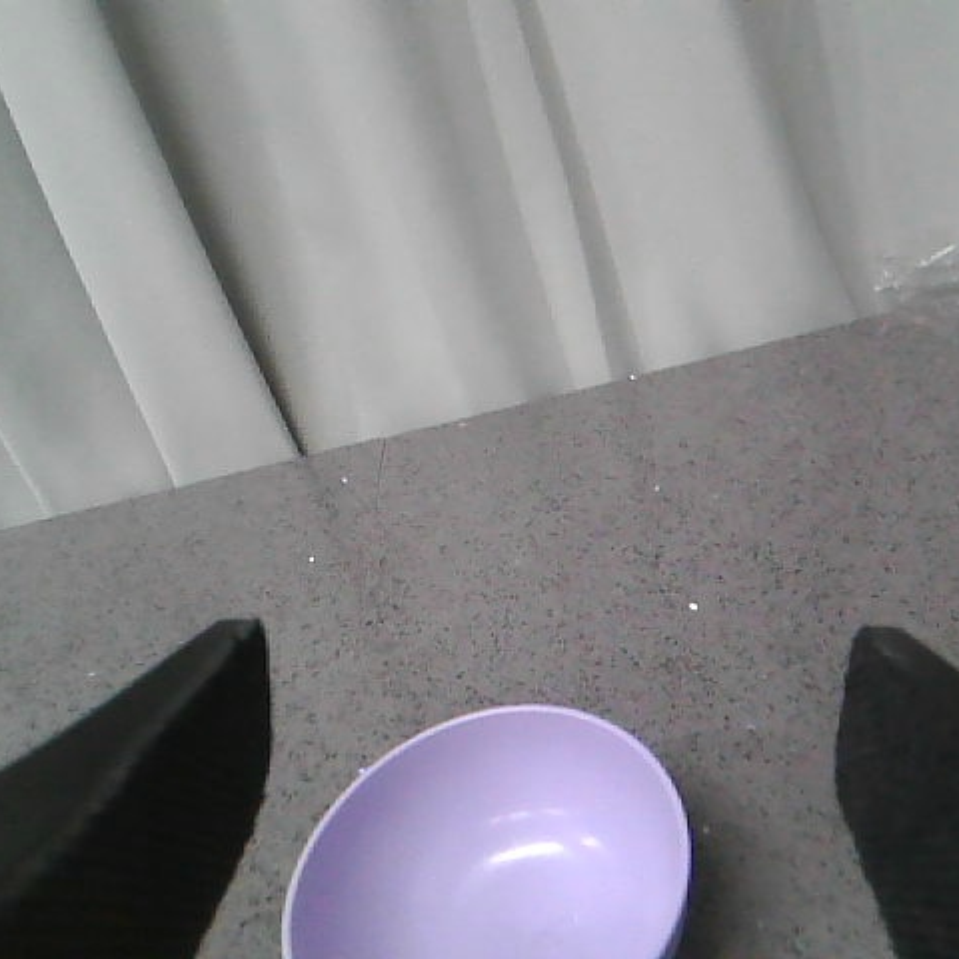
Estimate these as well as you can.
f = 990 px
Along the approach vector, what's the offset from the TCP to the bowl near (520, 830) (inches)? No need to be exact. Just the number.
8
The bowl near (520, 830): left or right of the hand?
left
